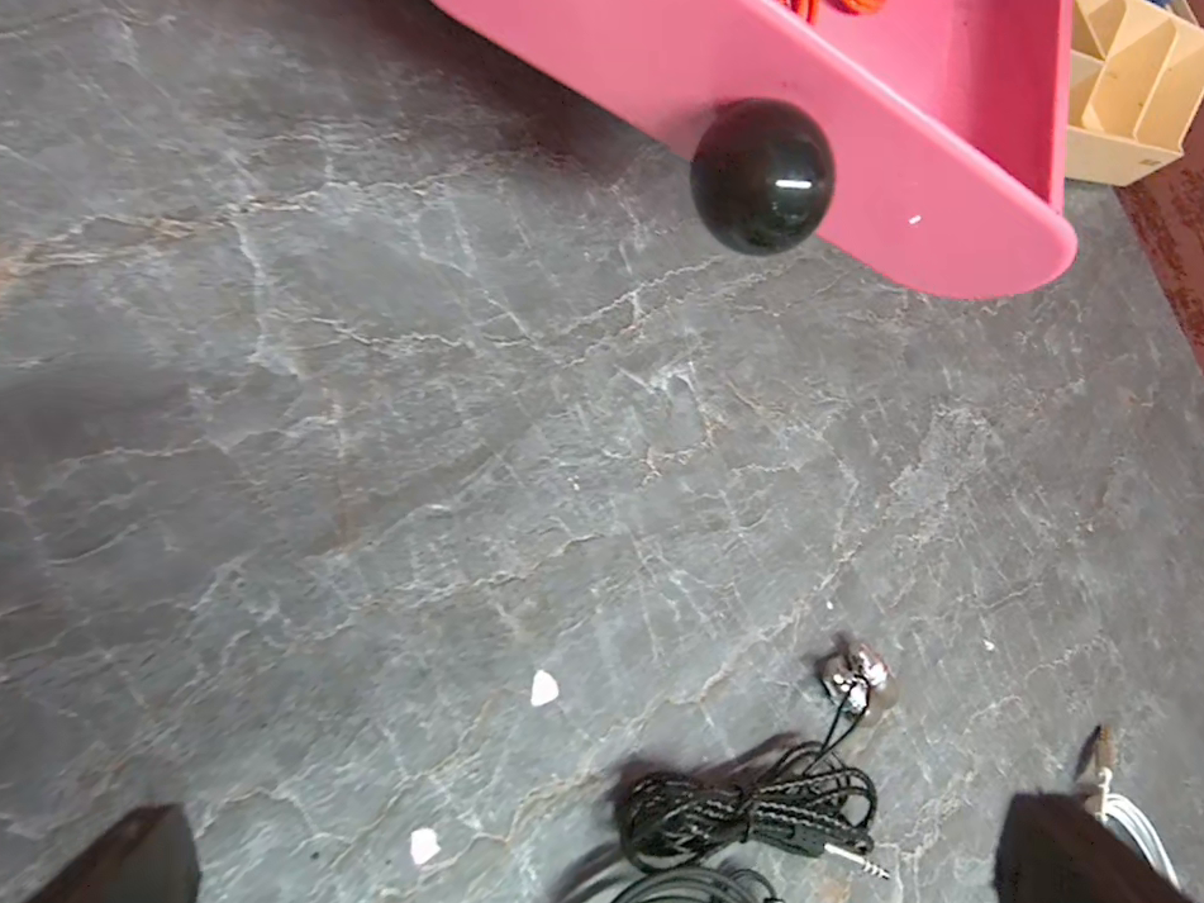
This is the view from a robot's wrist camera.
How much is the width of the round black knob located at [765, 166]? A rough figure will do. Approximately 3cm.
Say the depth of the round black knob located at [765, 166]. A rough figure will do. It's roughly 17cm from the lens.
